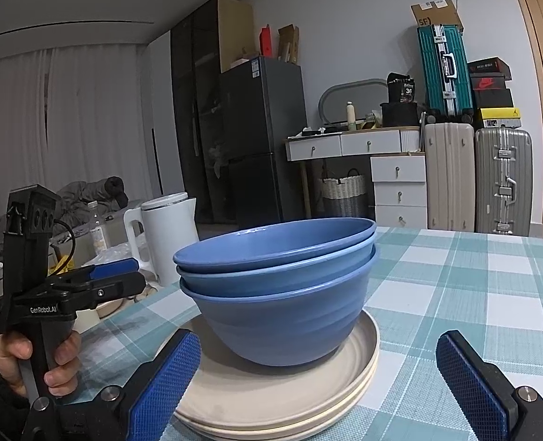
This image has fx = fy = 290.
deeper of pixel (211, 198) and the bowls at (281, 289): pixel (211, 198)
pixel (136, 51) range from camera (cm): 321.8
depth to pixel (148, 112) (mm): 3450
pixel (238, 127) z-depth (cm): 255.3
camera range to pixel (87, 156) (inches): 116.6
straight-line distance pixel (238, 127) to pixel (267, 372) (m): 2.536
